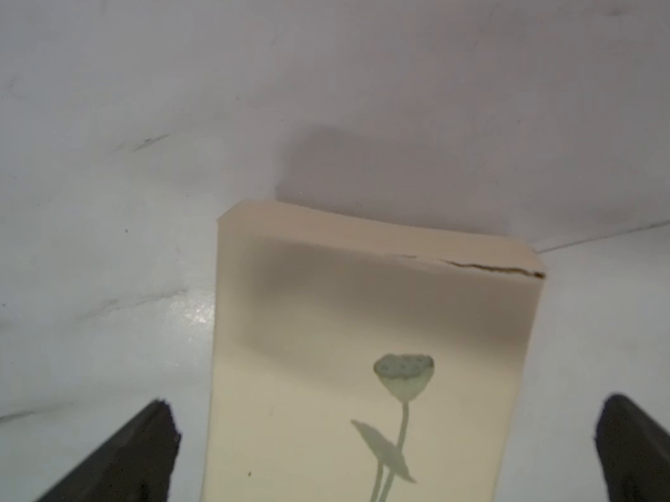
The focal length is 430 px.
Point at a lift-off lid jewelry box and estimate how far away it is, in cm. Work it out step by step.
Pixel: (365, 387)
Endpoints: (213, 351), (514, 402)
Size in pixels = sqrt((514 - 213)^2 + (402 - 351)^2) = 305 px
Actual size ≈ 8.4 cm
Distance = focal length * actual size / size in pixels = 430 * 8.4 / 305 = 11.8 cm
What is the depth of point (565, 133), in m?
0.143
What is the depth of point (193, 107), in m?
0.147
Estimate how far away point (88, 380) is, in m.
0.165
